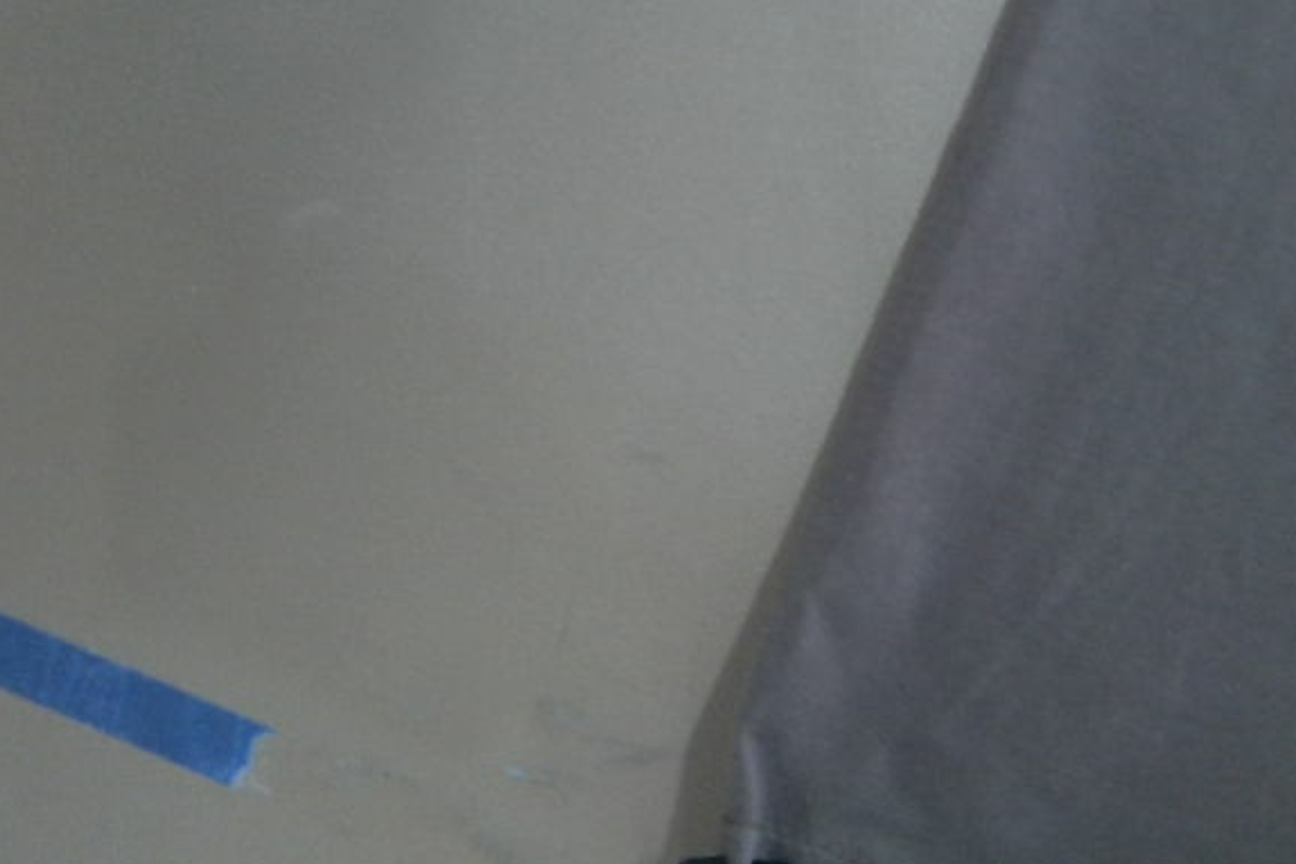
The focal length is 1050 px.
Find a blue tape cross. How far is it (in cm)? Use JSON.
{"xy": [7, 653], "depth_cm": 15.9}
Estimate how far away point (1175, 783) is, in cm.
16.4
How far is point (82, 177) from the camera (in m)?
0.163
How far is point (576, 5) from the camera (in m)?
0.166
